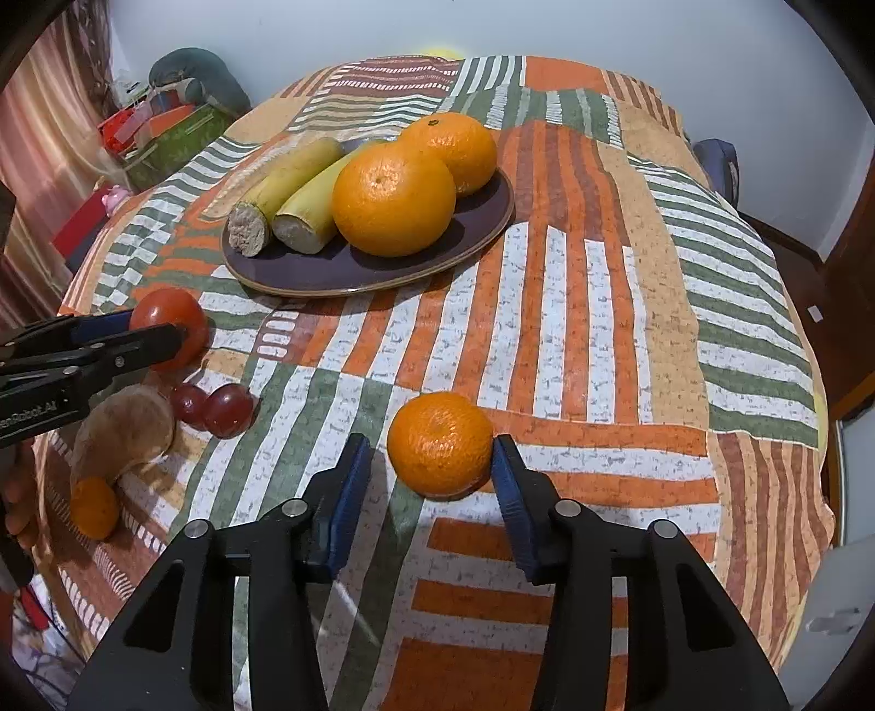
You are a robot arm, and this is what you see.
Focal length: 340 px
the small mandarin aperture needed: 0.036 meters.
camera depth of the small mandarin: 0.105 meters.
